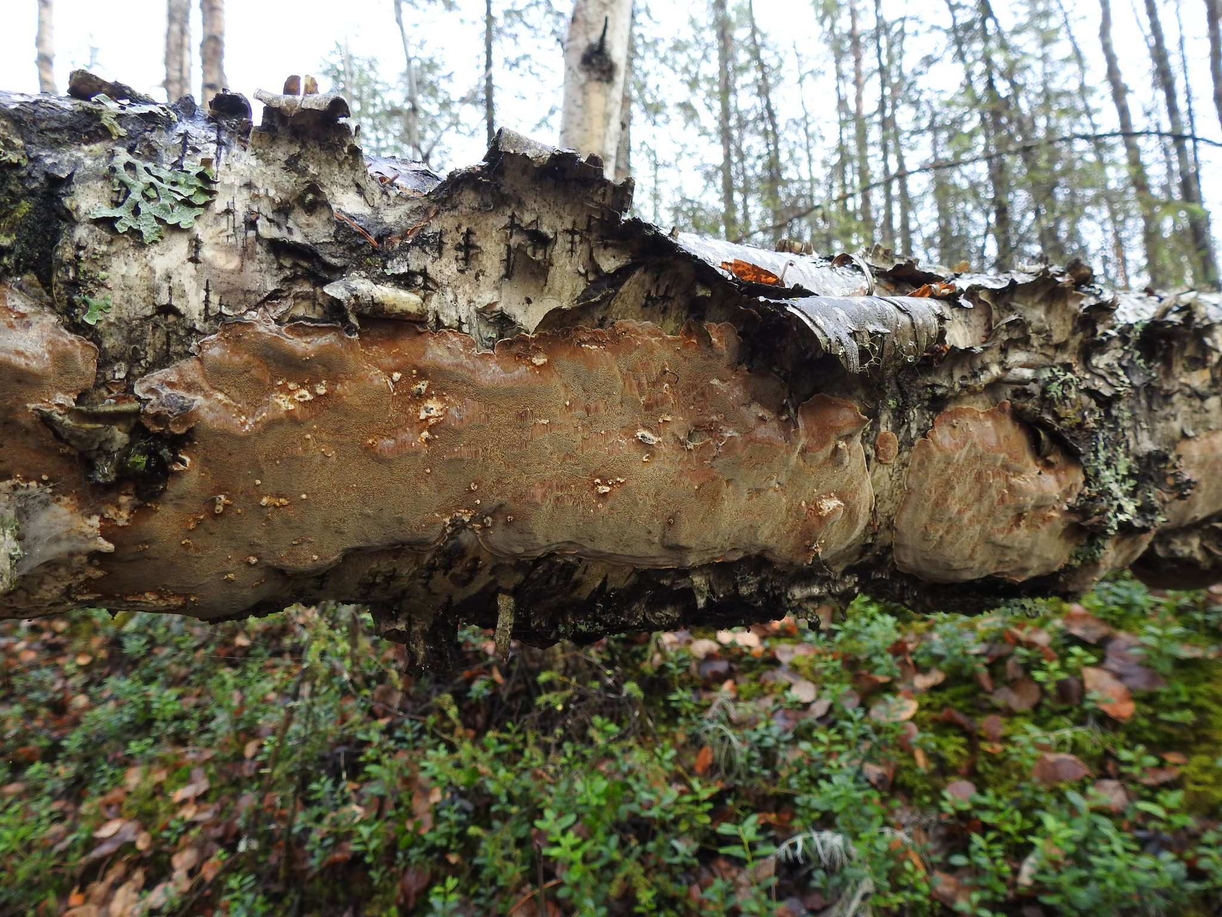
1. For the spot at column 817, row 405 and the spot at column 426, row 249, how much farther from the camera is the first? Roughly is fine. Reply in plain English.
The spot at column 817, row 405 sits deeper in the scene than the spot at column 426, row 249, by 5 cm.
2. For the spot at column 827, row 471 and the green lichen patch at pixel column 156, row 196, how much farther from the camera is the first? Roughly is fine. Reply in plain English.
The spot at column 827, row 471 sits deeper in the scene than the green lichen patch at pixel column 156, row 196, by 8 cm.
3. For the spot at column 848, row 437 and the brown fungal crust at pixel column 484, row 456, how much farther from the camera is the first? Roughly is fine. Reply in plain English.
The spot at column 848, row 437 sits deeper in the scene than the brown fungal crust at pixel column 484, row 456, by 6 cm.
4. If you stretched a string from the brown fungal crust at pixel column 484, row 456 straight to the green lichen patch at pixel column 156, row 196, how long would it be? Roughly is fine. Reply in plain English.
The distance of the brown fungal crust at pixel column 484, row 456 from the green lichen patch at pixel column 156, row 196 is about 15 cm.
